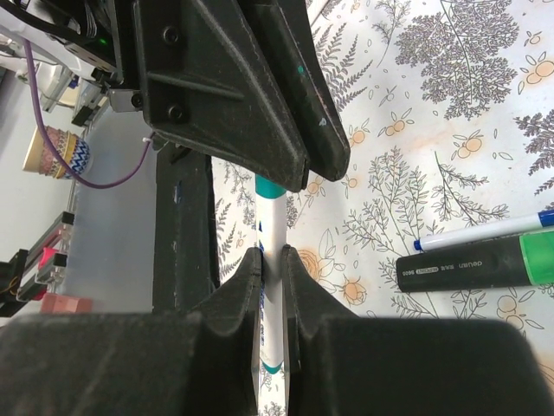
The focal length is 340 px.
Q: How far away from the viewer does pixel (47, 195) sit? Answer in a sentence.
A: The camera is separated from pixel (47, 195) by 2191 mm.
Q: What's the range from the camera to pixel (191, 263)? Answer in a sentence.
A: From where the picture was taken, pixel (191, 263) is about 415 mm away.
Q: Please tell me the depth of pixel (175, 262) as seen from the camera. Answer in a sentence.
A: Pixel (175, 262) has a depth from the camera of 442 mm.
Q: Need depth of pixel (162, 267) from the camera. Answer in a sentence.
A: Measured from the camera, pixel (162, 267) is 461 mm away.
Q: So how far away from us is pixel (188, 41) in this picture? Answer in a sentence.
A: The camera is separated from pixel (188, 41) by 130 mm.
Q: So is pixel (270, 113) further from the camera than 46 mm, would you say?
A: yep
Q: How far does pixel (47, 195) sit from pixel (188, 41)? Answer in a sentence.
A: Measured in 3D, the distance from pixel (188, 41) to pixel (47, 195) is 2528 mm.
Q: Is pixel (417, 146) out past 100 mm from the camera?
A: yep
